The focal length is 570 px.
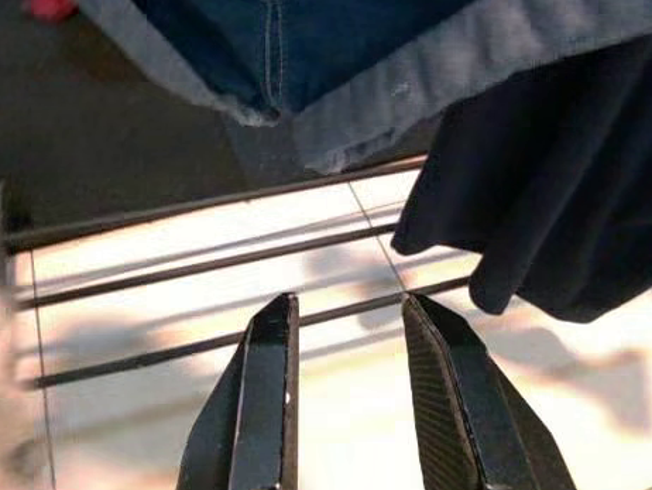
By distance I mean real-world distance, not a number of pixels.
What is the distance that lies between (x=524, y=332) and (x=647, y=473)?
24.2cm

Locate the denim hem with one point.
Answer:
(474, 58)

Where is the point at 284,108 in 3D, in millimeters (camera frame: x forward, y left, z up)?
(300, 22, 72)

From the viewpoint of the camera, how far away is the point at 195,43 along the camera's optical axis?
1.018 feet

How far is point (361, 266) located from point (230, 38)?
676 millimetres

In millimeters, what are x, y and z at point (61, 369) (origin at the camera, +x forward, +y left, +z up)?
(797, 375, -176)

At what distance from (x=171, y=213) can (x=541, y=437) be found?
0.920 meters

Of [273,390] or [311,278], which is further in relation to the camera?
[311,278]

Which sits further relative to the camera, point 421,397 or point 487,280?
point 487,280

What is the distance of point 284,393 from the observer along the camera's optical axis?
0.078 metres

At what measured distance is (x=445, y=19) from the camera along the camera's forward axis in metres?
0.222

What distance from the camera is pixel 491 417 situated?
0.077 m

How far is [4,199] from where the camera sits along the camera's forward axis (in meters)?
0.824

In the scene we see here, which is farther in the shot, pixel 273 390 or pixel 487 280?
pixel 487 280

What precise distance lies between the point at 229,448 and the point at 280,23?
235mm

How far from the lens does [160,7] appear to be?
30.7cm

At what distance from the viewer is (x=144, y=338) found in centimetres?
83.7

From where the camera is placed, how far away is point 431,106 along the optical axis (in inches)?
9.09
